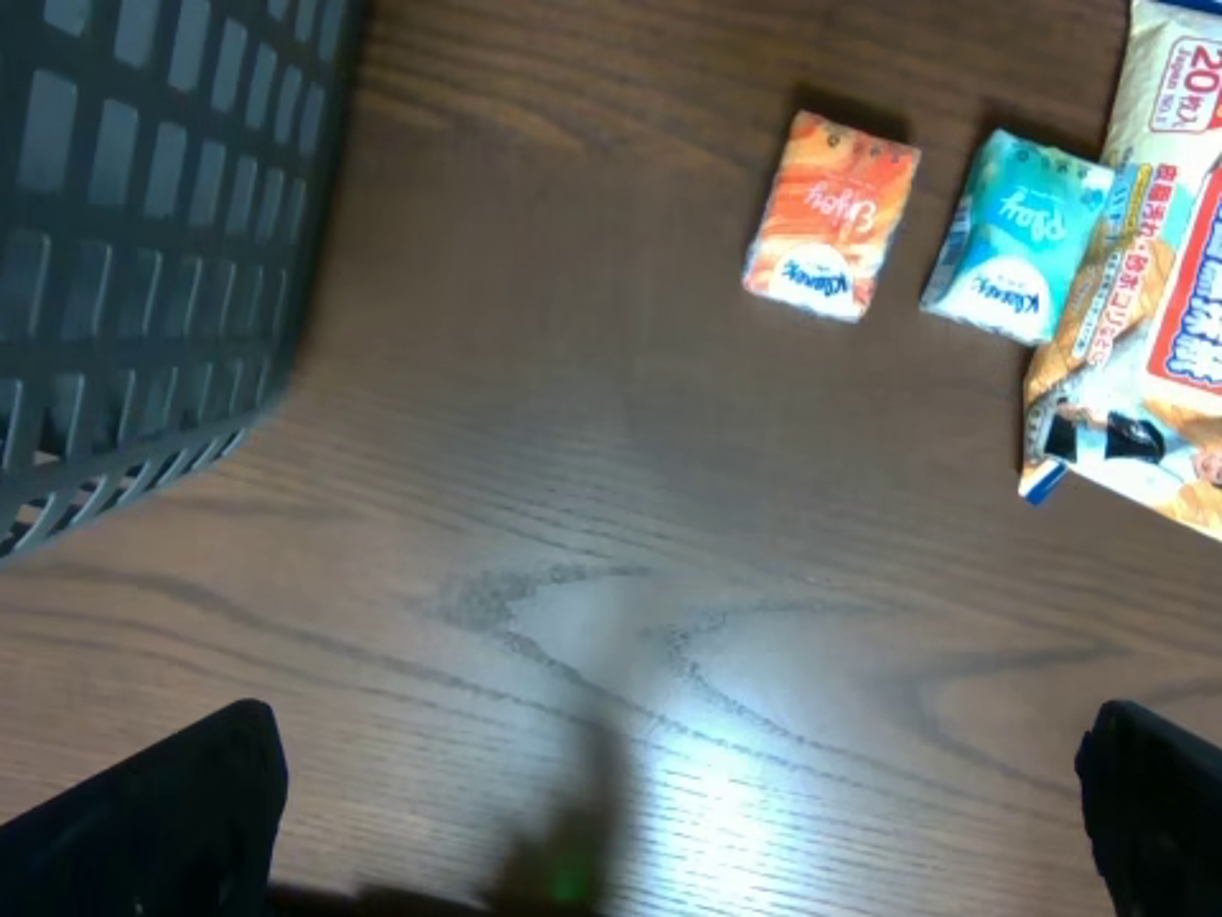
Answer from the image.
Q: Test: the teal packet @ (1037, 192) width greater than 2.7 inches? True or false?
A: false
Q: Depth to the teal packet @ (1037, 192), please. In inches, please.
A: ~12.8 inches
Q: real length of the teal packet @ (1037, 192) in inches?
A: ~2.9 inches
